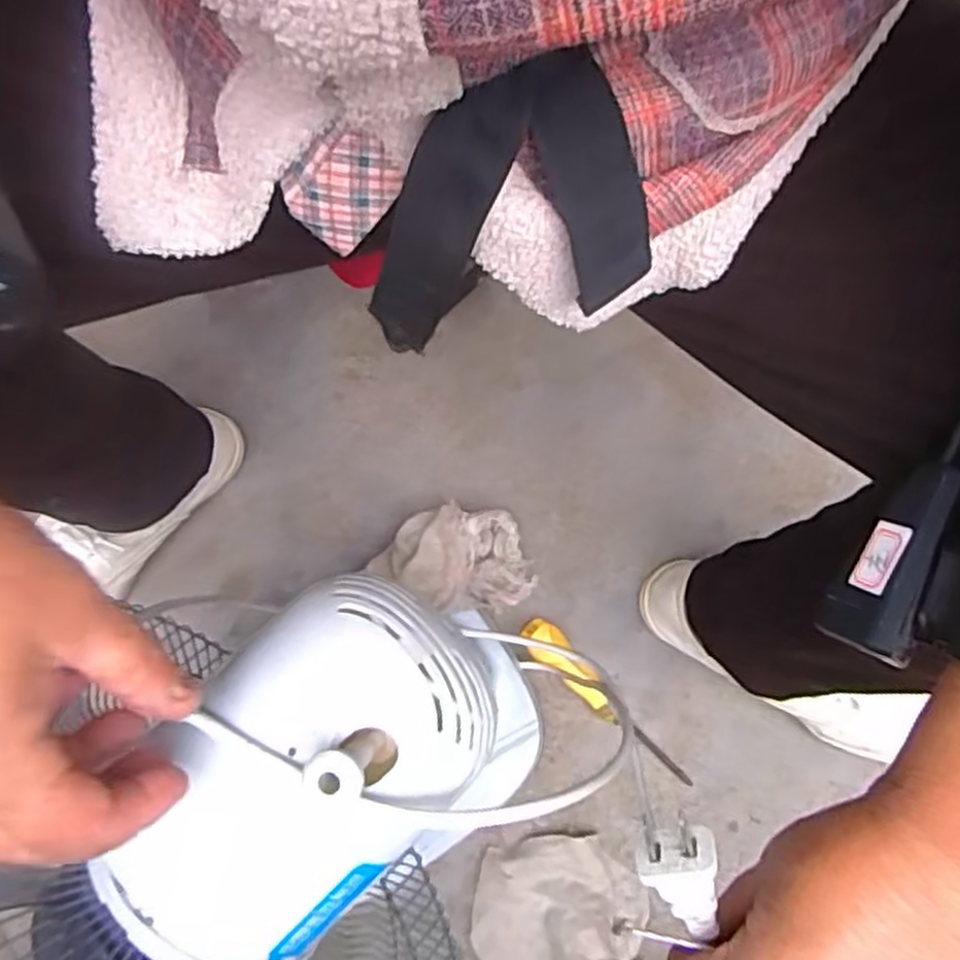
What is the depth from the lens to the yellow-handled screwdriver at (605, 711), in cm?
64.3
